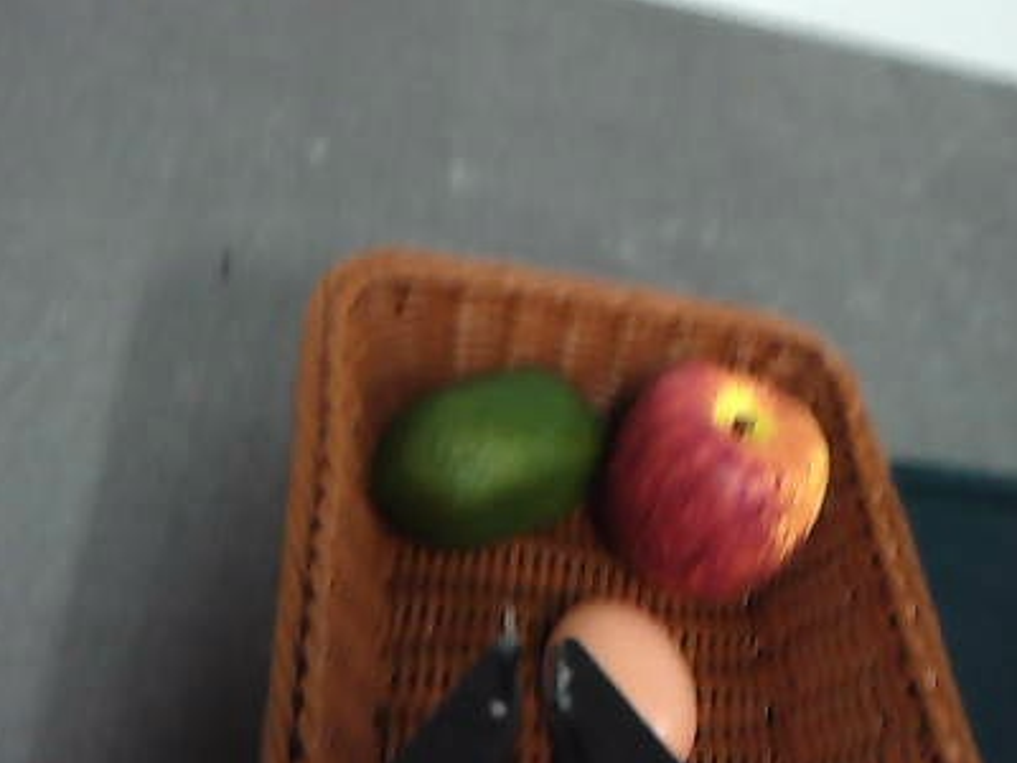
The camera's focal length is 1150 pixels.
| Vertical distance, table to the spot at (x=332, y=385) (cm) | 7 |
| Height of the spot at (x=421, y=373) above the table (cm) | 3 |
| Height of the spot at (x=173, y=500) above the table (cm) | 0 |
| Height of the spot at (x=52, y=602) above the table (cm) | 0 |
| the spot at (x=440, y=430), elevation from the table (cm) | 6 |
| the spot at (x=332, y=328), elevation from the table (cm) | 7 |
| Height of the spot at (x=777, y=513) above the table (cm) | 7 |
